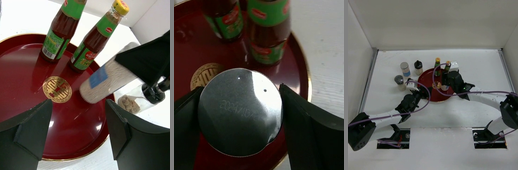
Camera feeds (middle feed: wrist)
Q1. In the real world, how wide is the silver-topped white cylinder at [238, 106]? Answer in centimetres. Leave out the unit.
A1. 5.2

